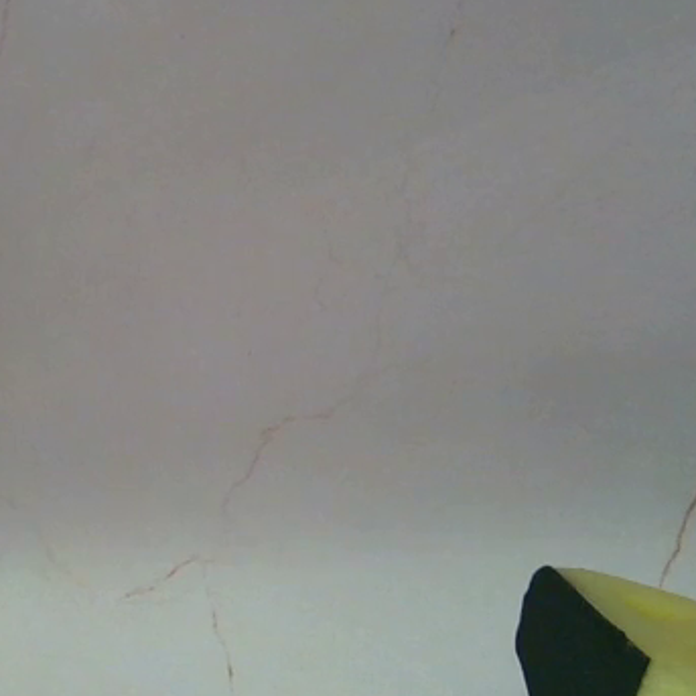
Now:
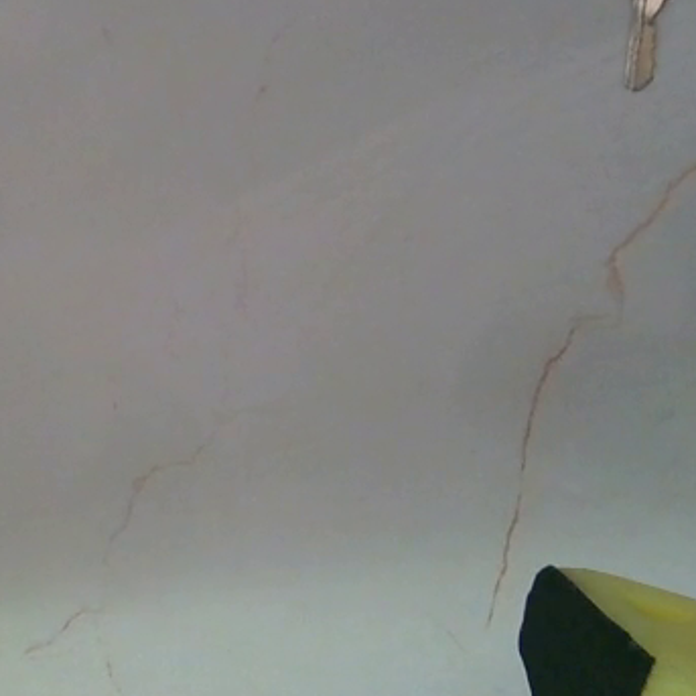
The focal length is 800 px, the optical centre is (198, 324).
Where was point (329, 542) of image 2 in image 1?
[477, 509]
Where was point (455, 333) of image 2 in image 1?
[648, 299]
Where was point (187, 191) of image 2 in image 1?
[355, 135]
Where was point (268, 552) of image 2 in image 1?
[406, 515]
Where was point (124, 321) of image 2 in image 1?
[270, 266]
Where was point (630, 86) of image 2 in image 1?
out of view
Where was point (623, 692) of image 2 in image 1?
on the gripper
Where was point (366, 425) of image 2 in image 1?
[533, 389]
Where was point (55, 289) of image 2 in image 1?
[197, 229]
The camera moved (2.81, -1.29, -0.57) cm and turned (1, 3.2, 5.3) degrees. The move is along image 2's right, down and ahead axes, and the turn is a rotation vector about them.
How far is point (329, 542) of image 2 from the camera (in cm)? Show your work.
In image 1: (477, 509)
Lens distortion: small
With the camera's turn undone = (477, 509) rotated by (-1, -3.2, -5.3) degrees = (445, 496)
Parallax in x = 445 - 329 = 116 px
Pixels from centre = 445 - 198 = 247 px
Depth = (focal length * move right - pixels from centre * move ahead) / parallax = (800 * 2.81 - 247 * (-0.57)) / 116 = (2248 - (-140.79)) / 116 = 2388.79 / 116 = 20.6 cm
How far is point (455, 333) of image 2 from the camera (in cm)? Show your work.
In image 1: (648, 299)
Lens distortion: small
With the camera's turn undone = (648, 299) rotated by (-1, -3.2, -5.3) degrees = (587, 275)
Parallax in x = 587 - 455 = 132 px
Pixels from centre = 587 - 198 = 389 px
Depth = (focal length * move right - pixels from centre * move ahead) / parallax = (800 * 2.81 - 389 * (-0.57)) / 132 = (2248 - (-221.73)) / 132 = 2469.73 / 132 = 18.7 cm
